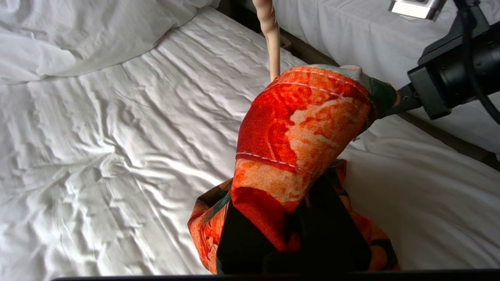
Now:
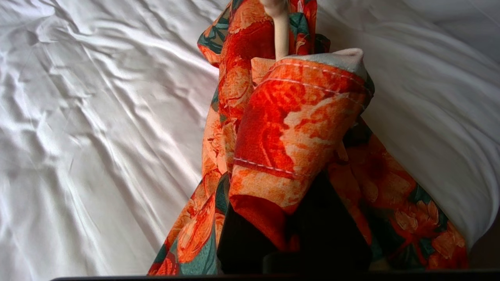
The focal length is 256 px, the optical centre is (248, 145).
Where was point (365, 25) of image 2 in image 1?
[367, 144]
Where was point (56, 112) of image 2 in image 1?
[114, 243]
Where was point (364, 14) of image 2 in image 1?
[365, 133]
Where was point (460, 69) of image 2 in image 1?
[459, 180]
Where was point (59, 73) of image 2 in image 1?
[117, 205]
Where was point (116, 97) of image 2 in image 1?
[163, 226]
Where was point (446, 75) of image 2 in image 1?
[447, 188]
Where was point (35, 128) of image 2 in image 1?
[97, 258]
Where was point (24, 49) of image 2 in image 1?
[92, 185]
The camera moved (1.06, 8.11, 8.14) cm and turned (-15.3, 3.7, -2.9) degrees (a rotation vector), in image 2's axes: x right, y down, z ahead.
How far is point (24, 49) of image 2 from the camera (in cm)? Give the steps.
Match in image 1: (92, 185)
Lens distortion: small
Without the rotation = (92, 185) rotated by (15.3, -3.7, 2.9) degrees = (68, 108)
Shift in y = 108 - 49 = 59 px
Pixels from centre = 108 - 145 = -37 px
Depth = (focal length * move down - pixels from centre * move ahead) / shift = (256 * 8.11 - (-37) * 8.14) / 59 = (2076.16 - (-301.18)) / 59 = 2377.34 / 59 = 40.3 cm
